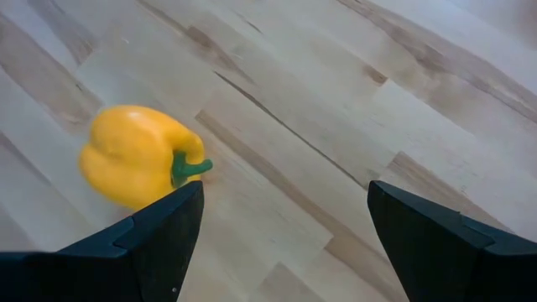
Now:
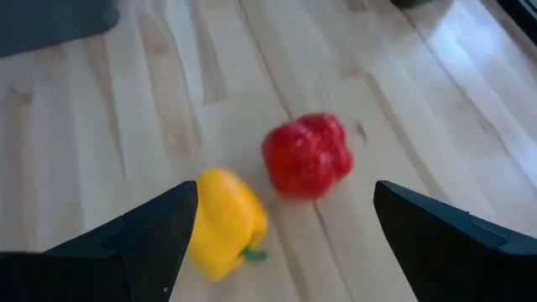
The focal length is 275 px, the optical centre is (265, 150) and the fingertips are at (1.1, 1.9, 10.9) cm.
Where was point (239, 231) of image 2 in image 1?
[150, 150]
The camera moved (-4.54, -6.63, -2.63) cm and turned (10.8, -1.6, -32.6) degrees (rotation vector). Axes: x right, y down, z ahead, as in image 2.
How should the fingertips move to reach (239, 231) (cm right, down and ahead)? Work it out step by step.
In image 1: (150, 150)
Lens distortion: small
Without the rotation = (150, 150) rotated by (-10.8, 1.6, 32.6) degrees = (163, 140)
Parallax in y = 140 - 231 = -91 px
Pixels from centre = 140 - 150 = -10 px
Depth = (focal length · move down - pixels from centre · move ahead) / parallax = (275 · (-6.63) - (-10) · (-2.63)) / (-91) = (-1823.25 - 26.3) / (-91) = -1849.55 / (-91) = 20.3 cm
Right of the camera = (x - centre x) · depth / focal length = (239 - 265) · 20.3 / 275 = -1.9 cm
Down from the camera = (y - centre y) · depth / focal length = (231 - 150) · 20.3 / 275 = 6.0 cm
From the fingertips = (right, down, depth) - fingertips = (-1.9, 6.0, 20.3) - (1.1, 1.9, 10.9) = (-3.0, 4.1, 9.4) cm
Between the fingers? no
